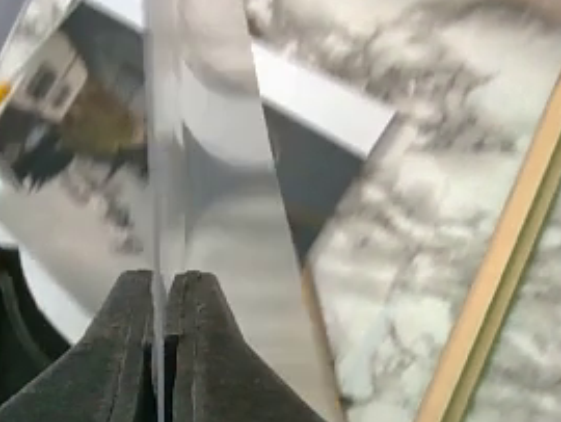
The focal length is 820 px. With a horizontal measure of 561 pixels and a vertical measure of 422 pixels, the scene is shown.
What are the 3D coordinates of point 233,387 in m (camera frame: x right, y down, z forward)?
(-0.005, 0.019, 0.090)

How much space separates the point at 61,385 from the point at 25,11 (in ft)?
2.67

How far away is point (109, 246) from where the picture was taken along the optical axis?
2.211ft

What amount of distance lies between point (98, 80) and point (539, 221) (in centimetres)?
41.7

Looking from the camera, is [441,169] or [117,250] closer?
[441,169]

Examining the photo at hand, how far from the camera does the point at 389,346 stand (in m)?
0.53

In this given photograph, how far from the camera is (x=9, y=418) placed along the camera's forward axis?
0.08m

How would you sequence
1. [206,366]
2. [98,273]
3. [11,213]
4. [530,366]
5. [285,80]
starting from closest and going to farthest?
[206,366] → [530,366] → [285,80] → [98,273] → [11,213]

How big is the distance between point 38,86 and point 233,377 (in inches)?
29.05

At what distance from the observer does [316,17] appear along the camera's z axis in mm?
628

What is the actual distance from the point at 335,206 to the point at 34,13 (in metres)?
0.44

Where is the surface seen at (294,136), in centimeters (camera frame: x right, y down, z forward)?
(0.9, -5.6, 60.7)

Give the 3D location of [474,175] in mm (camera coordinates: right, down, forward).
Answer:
(122, -23, 530)

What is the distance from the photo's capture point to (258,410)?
84 mm

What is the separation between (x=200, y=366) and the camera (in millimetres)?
96

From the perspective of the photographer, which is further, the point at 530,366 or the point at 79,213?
the point at 79,213

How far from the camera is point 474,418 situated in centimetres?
49.0

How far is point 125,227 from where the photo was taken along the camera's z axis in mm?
669

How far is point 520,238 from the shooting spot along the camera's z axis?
19.56 inches

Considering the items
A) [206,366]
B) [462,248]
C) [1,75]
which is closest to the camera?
[206,366]

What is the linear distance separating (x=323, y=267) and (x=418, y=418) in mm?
122

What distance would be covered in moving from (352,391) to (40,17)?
51.3 cm

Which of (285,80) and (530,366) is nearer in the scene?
(530,366)
